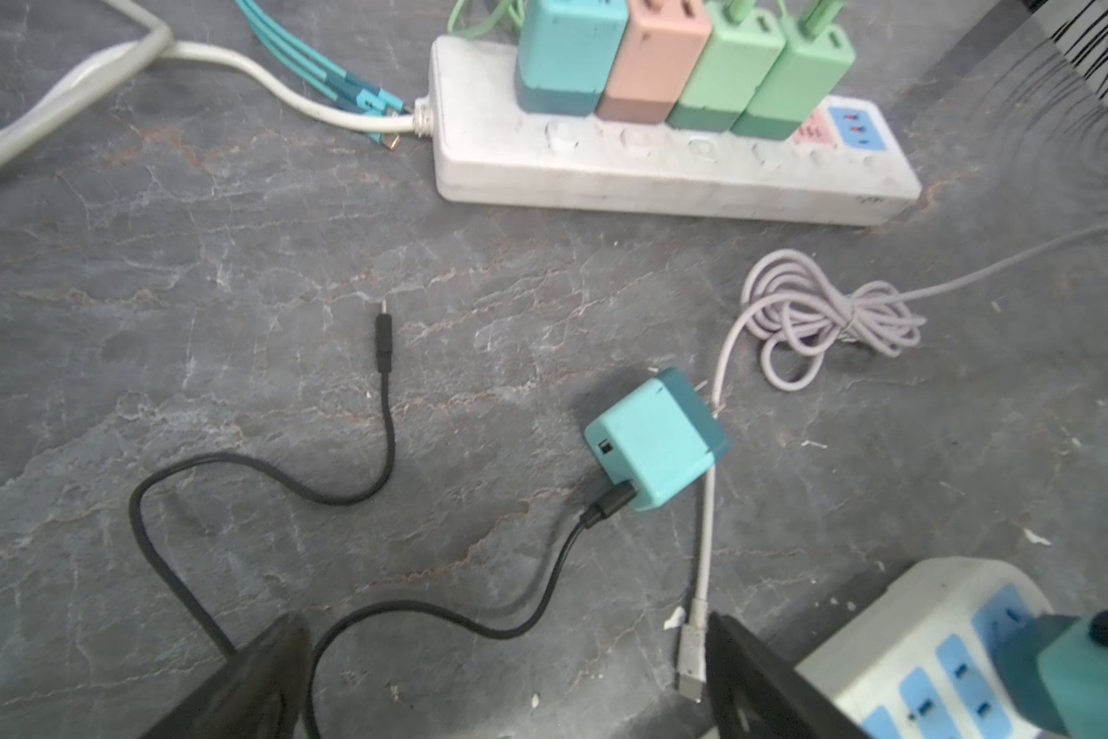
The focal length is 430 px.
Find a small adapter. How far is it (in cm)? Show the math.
Pixel: (658, 439)
Endpoints: (609, 476), (705, 405)
Size in pixels = √((705 − 609)² + (476 − 405)²) = 119 px
Real size ≈ 4.9 cm
Depth = focal length × real size ÷ size in pixels = 430 × 4.9 ÷ 119 = 17.7 cm
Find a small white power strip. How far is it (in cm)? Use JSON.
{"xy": [904, 671], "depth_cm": 15.7}
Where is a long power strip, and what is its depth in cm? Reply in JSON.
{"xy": [836, 173], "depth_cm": 25.4}
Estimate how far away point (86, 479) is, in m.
0.149
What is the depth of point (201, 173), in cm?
19.9
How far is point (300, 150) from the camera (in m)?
0.215
